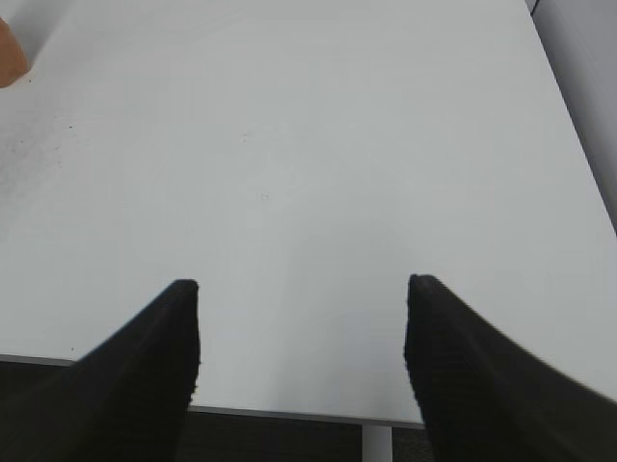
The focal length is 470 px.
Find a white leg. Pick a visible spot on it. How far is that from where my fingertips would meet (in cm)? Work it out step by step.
Where the fingertips would meet: at (306, 313), depth: about 12.1 cm
White leg: at (376, 437), depth: about 34.0 cm
Ahead = object depth - fingertip depth = 34.0 - 12.1 = 21.9 cm
Right of the fingertips: about 4.8 cm
Down from the fingertips: about 13.4 cm
Total distance = sqrt(ahead^2 + right^2 + down^2) = sqrt(21.9^2 + 4.8^2 + 13.4^2) = 26.1 cm
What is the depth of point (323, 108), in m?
0.503
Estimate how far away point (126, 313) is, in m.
0.357
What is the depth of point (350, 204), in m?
0.425
